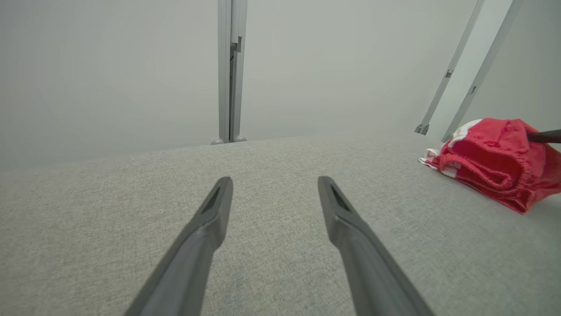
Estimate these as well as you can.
quick check: the point at (429, 129) or the point at (441, 257) closer to cam?
point at (441, 257)
Say which is more distant from the camera: the point at (314, 290) or the garment at (495, 159).
garment at (495, 159)
How far is the point at (426, 76) beyond the point at (130, 245) as seen from the camera in centimetres? Leave out the unit.
73.0
In this photo, does the point at (429, 125) lie less than 62 centimeters from the point the shot was taken from? Reply YES or NO.
NO
Let me know the depth of the point at (438, 111). Report lengths in centimetres. Leave out the unit.
97.8
Please give distance of the point at (441, 257) from the garment at (495, 159). Report lengths in centimetres. Leave out the unit.
21.3
